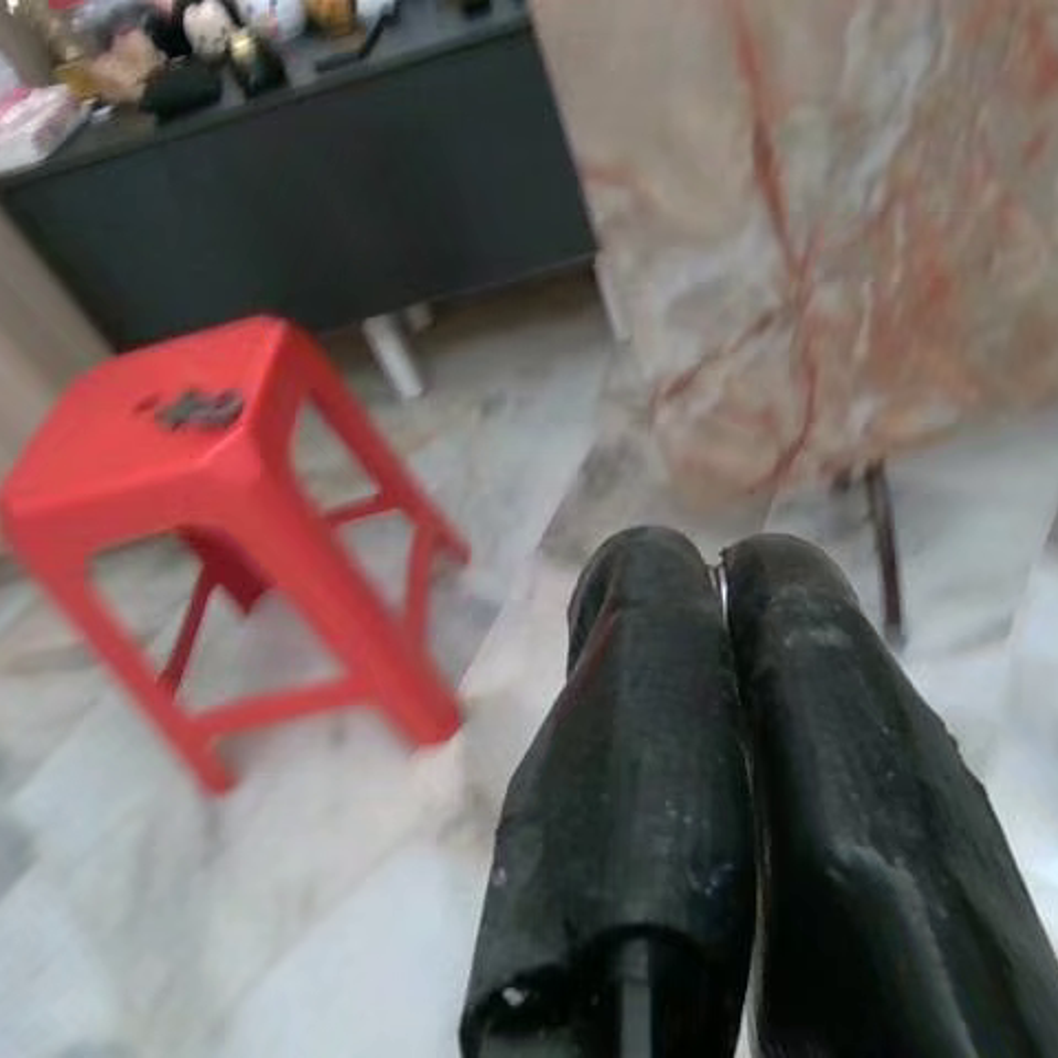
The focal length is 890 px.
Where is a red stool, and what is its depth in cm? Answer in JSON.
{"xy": [106, 474], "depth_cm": 80.7}
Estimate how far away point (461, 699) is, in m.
1.053
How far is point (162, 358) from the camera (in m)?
0.940
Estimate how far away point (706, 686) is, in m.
0.066
